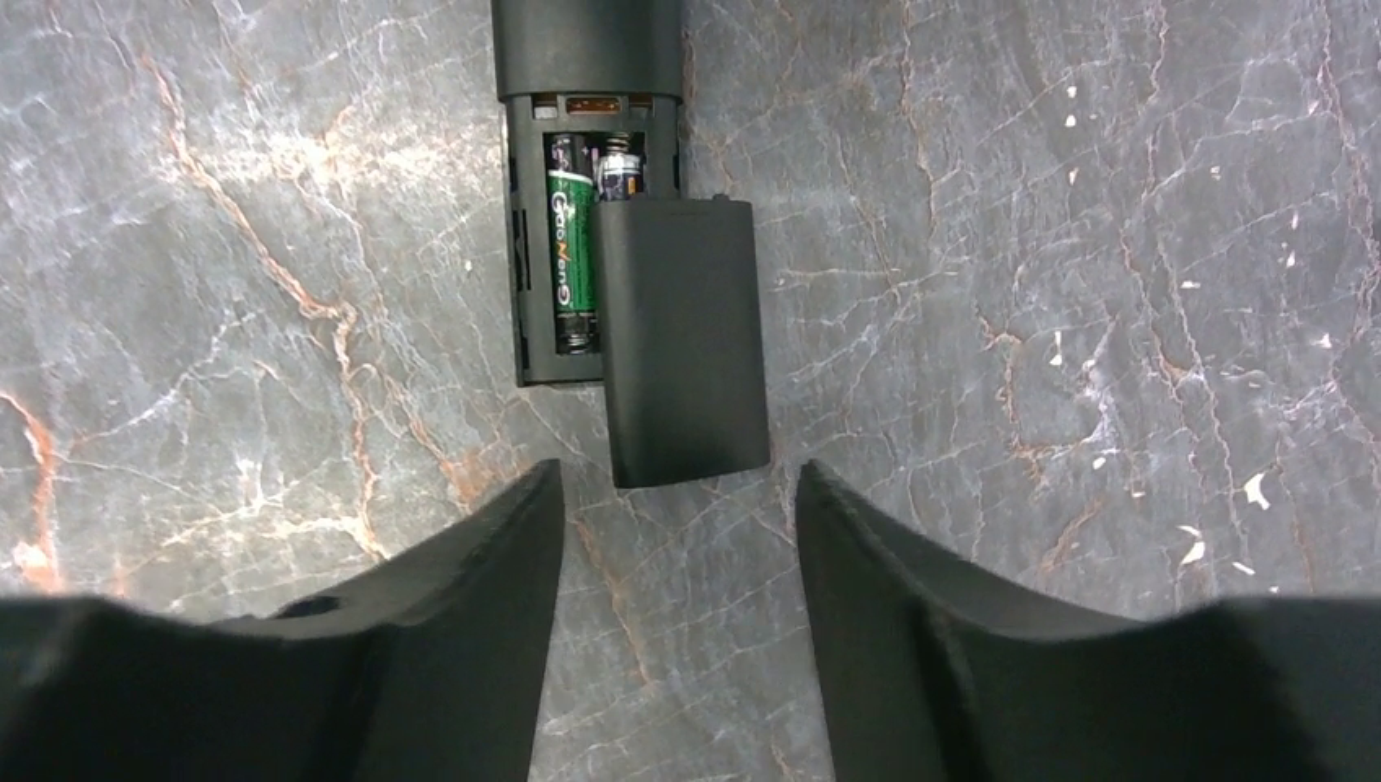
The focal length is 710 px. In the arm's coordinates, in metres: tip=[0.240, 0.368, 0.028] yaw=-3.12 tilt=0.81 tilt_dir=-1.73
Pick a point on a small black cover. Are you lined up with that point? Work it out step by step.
Small black cover: at (673, 245)
Spot straight below the gripper: (676, 468)
Error right in the image ≈ 0.000 m
Error up in the image ≈ 0.049 m
Image right, in the arm's axes = (cos(yaw), sin(yaw)) = (cos(-3.12), sin(-3.12)) = (-1.000, -0.022)
Image up, in the arm's axes = (-sin(yaw), cos(yaw)) = (0.022, -1.000)
Move = error right × image right + error up × image up = 0.000 × (-1.000, -0.022) + 0.049 × (0.022, -1.000) = (0.001, -0.049) m
New position = tip + move = (0.240, 0.368) + (0.001, -0.049) = (0.241, 0.319) m
Length of the move = √(0.001² + (-0.049)²) = 0.049 m
Lined up (within 0.02 m)? 0.049 ≥ 0.02, so no
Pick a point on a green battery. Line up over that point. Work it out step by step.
Green battery: at (572, 170)
Spot straight below the gripper: (676, 468)
Error right in the image ≈ -0.022 m
Error up in the image ≈ 0.063 m
Image right, in the arm's axes = (cos(yaw), sin(yaw)) = (cos(-3.12), sin(-3.12)) = (-1.000, -0.022)
Image up, in the arm's axes = (-sin(yaw), cos(yaw)) = (0.022, -1.000)
Move = error right × image right + error up × image up = -0.022 × (-1.000, -0.022) + 0.063 × (0.022, -1.000) = (0.023, -0.063) m
New position = tip + move = (0.240, 0.368) + (0.023, -0.063) = (0.263, 0.305) m
Length of the move = √(0.023² + (-0.063)²) = 0.067 m
Lined up before the move (within 0.02 m)? 0.067 ≥ 0.02, so no
